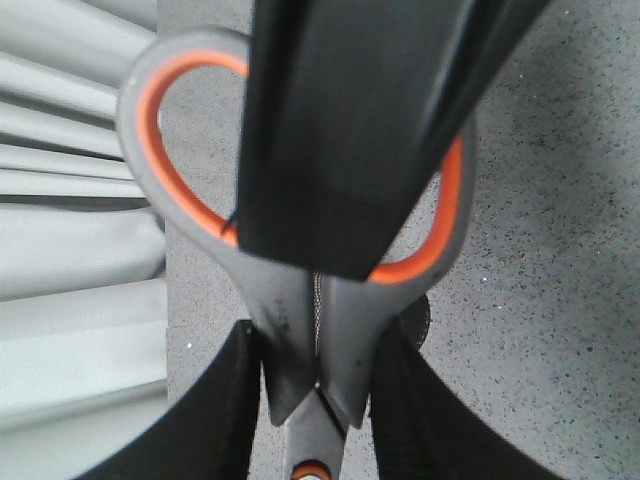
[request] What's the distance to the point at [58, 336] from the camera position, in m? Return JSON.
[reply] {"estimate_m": 0.521}
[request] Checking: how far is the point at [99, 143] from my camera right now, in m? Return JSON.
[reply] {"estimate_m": 0.640}
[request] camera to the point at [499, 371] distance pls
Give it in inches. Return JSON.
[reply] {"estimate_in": 14.2}
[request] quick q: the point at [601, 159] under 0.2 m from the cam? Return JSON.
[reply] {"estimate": false}
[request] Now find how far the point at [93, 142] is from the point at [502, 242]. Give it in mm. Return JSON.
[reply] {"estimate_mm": 514}
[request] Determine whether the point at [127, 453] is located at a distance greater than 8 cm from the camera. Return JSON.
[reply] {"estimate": false}
